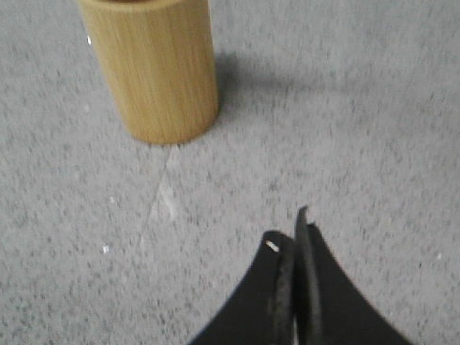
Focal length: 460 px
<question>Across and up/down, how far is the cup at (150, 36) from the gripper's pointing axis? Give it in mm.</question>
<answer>85 millimeters to the left, 31 millimeters up</answer>
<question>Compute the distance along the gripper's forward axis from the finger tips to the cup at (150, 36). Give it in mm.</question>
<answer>~184 millimeters</answer>
